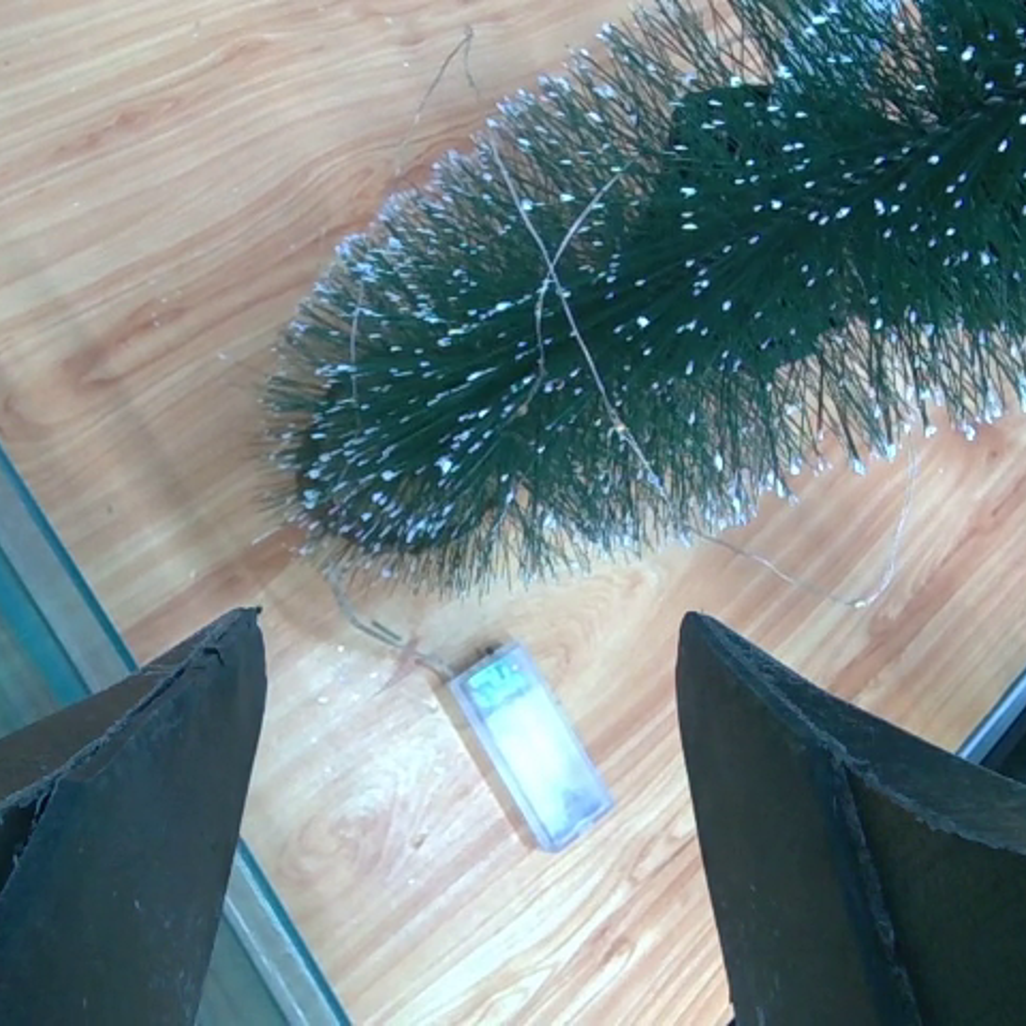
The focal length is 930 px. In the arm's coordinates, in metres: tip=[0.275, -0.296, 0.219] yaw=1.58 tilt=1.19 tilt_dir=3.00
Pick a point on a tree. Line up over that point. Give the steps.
Tree: at (828, 214)
Spot straight below the gripper: (265, 711)
Offset right in the image ≈ 0.054 m
Offset up in the image ≈ 0.072 m
Image right, in the arm's axes = (cos(yaw), sin(yaw)) = (cos(1.58), sin(1.58)) = (-0.009, 1.000)
Image up, in the arm's axes = (-sin(yaw), cos(yaw)) = (-1.000, -0.009)
Move = offset right × image right + offset up × image up = 0.054 × (-0.009, 1.000) + 0.072 × (-1.000, -0.009) = (-0.072, 0.053) m
New position = tip + move = (0.275, -0.296) + (-0.072, 0.053) = (0.203, -0.243) m
Length of the move = √((-0.072)² + 0.053²) = 0.089 m
Lined up before the move (within 0.02 m)? 0.089 ≥ 0.02, so no
